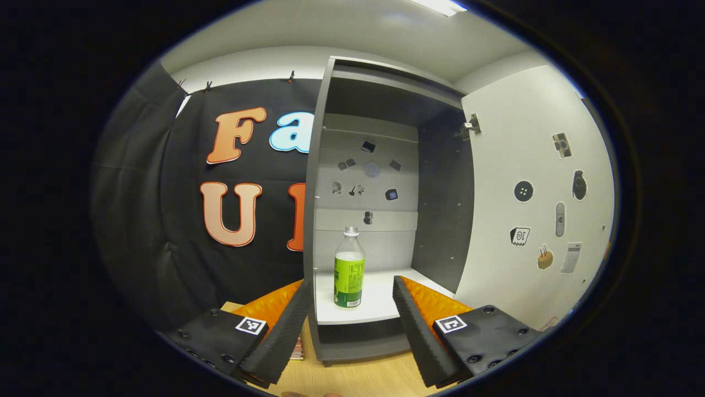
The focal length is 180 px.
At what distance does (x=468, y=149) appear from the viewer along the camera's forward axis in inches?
14.61

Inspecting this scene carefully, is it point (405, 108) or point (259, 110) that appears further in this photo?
point (259, 110)

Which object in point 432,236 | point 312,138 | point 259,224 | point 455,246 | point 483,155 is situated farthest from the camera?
point 259,224

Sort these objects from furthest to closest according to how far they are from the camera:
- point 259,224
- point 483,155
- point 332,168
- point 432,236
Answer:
point 259,224 > point 332,168 > point 432,236 > point 483,155

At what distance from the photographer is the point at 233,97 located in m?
0.646

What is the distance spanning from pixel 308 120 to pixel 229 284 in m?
1.008

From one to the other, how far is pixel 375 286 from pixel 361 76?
0.636 m

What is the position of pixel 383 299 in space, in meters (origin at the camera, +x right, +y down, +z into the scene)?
(0.083, 0.285, 0.386)

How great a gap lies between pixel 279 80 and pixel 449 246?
3.917ft

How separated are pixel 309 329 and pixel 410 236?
0.492 metres

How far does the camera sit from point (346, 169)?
1.957ft

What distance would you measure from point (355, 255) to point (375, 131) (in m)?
0.508

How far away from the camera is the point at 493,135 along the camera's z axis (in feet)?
0.901

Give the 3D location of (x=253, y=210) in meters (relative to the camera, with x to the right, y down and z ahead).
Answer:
(-0.417, 0.042, 0.669)

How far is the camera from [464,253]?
37.2 centimetres

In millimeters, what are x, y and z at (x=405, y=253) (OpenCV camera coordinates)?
(205, 222, 619)

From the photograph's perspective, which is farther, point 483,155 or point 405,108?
point 405,108

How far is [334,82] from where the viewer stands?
32.4 centimetres

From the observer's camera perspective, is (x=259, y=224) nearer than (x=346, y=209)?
No

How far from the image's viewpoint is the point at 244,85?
662 millimetres

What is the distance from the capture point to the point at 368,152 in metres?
0.608

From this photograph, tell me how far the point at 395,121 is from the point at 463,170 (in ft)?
1.159

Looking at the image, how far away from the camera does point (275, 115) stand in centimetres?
70.5
